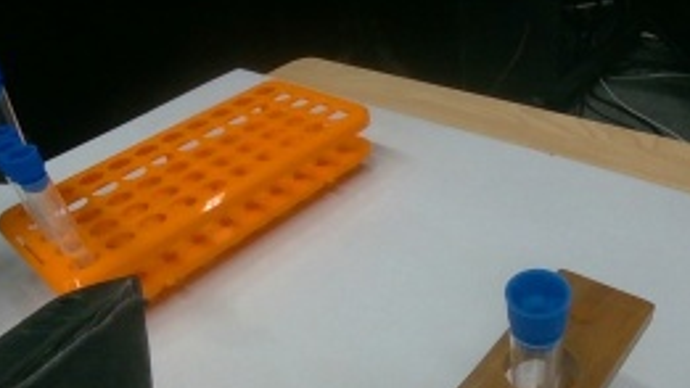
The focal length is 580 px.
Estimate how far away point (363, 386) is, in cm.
28.9
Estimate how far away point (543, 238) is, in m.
0.357
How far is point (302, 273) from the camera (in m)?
0.365
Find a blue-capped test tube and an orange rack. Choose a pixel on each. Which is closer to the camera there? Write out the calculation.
Blue-capped test tube: at (540, 291), depth: about 15.2 cm
Orange rack: at (170, 204), depth: about 36.2 cm
Depths: 15.2 < 36.2
Closer to the camera: blue-capped test tube
